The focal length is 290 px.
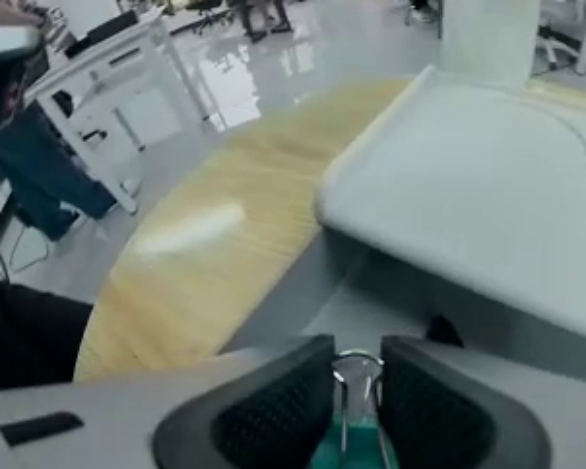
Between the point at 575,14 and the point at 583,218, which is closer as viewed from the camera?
the point at 583,218

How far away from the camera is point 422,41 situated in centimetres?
192.1

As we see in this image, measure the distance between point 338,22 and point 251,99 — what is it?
1.74m

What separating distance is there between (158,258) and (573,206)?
0.27 m

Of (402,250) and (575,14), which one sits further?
(575,14)

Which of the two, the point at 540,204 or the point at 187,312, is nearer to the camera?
the point at 540,204

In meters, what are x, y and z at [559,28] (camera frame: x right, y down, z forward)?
(1.884, -1.489, 1.224)

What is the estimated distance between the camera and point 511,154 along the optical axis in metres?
0.11

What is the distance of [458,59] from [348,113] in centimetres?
14.0

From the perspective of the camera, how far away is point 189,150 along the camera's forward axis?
1.86 metres

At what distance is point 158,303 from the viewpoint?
0.21 meters

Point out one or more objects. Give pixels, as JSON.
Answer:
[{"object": "teal clip", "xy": [350, 454]}]

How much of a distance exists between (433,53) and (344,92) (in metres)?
2.09

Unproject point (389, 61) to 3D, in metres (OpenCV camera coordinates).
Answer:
(0.667, -1.276, 1.820)

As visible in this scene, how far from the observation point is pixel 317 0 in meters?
3.67

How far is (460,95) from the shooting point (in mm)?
137

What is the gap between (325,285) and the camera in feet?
0.52

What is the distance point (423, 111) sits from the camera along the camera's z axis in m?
0.14
